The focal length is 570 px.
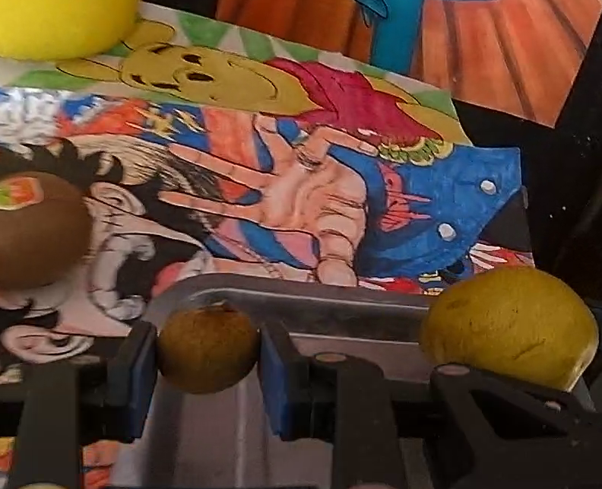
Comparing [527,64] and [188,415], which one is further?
[527,64]

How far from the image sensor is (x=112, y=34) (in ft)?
1.407

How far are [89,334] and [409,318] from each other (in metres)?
0.147

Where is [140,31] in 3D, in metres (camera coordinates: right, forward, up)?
(-0.154, 0.512, 0.210)

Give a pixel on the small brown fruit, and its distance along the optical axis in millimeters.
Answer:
[208, 347], 142 millimeters

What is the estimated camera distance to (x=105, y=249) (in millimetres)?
271

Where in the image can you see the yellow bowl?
[43,5]

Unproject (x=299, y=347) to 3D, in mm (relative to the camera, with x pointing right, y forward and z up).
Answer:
(0, 249, -46)

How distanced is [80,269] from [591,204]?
98.2 cm

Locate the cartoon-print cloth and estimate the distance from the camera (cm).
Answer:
[278,157], 35.1 cm

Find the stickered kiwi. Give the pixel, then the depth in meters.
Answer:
(17, 230), 0.206 meters

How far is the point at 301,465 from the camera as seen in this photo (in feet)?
0.670

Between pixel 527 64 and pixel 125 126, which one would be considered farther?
pixel 527 64

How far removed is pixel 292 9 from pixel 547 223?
0.631 meters

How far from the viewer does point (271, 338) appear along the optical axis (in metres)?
0.132

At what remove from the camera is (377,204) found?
34.2 centimetres

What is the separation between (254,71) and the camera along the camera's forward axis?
506mm

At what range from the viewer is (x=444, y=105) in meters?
0.561

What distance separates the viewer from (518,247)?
341 mm

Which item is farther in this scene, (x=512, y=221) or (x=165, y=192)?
(x=512, y=221)

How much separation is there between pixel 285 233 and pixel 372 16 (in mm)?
587
